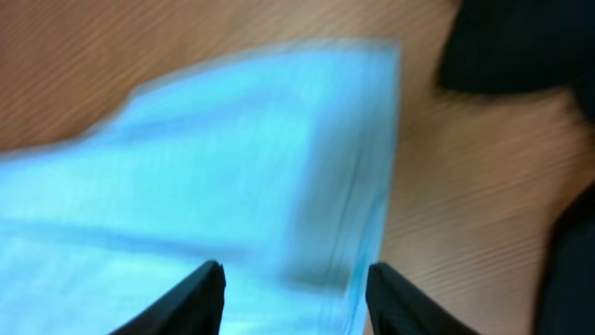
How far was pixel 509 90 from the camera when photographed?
163mm

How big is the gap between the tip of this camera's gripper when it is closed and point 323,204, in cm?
10.8

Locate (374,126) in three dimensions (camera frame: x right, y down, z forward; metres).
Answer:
(0.048, -0.024, 0.183)

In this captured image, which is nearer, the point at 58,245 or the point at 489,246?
the point at 489,246

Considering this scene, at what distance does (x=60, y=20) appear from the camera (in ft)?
0.644

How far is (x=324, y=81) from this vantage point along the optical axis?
7.13 inches

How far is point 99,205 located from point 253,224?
0.121 meters

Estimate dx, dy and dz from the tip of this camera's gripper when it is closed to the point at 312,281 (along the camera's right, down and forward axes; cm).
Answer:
(1.3, 4.8, 12.2)

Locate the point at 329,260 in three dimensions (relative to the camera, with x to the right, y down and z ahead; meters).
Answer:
(0.024, 0.065, 0.210)

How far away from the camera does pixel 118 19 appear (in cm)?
19.0

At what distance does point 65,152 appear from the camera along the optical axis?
0.220 meters

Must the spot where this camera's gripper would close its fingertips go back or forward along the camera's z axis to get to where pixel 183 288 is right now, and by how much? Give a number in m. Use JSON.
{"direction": "back", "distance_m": 0.022}

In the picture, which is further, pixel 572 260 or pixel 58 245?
pixel 58 245

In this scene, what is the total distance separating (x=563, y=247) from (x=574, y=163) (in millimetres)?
52

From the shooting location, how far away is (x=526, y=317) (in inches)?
7.84

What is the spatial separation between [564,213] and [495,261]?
0.159 ft

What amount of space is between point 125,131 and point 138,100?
0.024 m

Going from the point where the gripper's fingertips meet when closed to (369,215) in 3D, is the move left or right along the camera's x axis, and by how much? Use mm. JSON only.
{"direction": "right", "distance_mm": 49}

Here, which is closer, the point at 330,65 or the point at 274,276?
the point at 330,65

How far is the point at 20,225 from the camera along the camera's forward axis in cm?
24.4

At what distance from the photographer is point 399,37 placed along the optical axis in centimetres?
16.9

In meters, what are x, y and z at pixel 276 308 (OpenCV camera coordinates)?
(-0.014, 0.107, 0.227)

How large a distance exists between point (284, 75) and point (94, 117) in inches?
5.46

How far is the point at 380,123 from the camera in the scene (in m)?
0.183

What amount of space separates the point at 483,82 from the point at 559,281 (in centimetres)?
13.5
